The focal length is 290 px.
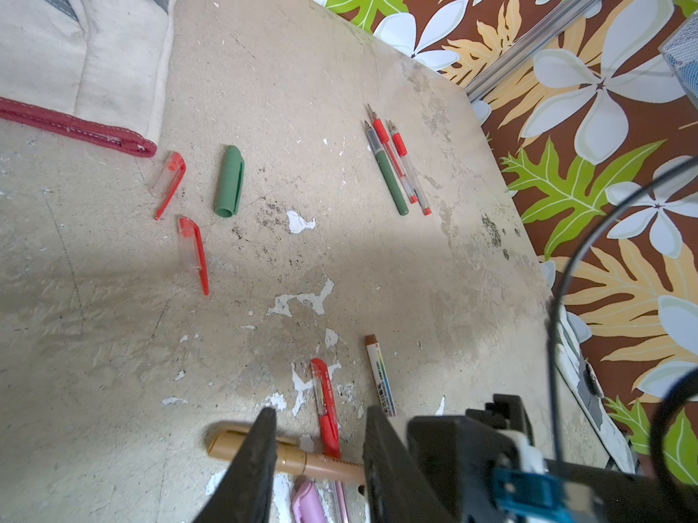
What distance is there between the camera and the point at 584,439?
0.478 m

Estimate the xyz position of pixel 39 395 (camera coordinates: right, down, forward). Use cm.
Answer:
(-14.6, 5.9, 12.4)

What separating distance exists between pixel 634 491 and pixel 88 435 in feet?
0.830

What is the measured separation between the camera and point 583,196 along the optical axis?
0.623 meters

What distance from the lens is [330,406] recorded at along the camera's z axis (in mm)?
218

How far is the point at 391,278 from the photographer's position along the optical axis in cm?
31.5

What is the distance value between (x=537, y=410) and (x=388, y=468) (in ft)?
1.450

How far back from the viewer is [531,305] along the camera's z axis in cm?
51.9

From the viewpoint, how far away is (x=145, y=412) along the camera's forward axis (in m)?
0.148

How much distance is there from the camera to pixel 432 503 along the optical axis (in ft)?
0.205

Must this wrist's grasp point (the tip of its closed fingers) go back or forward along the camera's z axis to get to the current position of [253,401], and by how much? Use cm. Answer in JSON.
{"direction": "forward", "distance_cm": 9.1}

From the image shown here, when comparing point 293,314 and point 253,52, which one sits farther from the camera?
point 253,52

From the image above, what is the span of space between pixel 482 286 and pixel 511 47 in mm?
549

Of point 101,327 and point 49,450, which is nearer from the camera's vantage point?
point 49,450

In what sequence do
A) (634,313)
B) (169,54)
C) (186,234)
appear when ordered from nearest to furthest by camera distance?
(186,234) → (169,54) → (634,313)

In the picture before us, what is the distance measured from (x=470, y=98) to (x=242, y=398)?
810mm

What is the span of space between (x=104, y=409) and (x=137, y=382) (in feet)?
0.056

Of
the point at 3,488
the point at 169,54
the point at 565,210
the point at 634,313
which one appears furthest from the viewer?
the point at 565,210

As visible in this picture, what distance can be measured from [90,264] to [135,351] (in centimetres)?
5.3

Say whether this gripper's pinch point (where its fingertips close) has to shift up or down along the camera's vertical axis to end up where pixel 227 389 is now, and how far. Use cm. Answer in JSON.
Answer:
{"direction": "down", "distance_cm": 2.6}

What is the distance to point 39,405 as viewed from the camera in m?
0.123

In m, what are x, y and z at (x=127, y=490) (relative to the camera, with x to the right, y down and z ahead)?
(-0.110, 0.106, 0.135)

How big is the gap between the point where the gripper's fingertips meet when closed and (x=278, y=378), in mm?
118

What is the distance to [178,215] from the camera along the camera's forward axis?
192 mm

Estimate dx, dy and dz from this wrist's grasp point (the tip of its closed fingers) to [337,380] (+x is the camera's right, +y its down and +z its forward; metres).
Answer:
(-0.001, 0.038, 0.136)

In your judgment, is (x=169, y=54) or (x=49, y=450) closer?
(x=49, y=450)

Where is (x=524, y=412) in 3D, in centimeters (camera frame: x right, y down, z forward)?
(9.5, 7.8, 17.3)
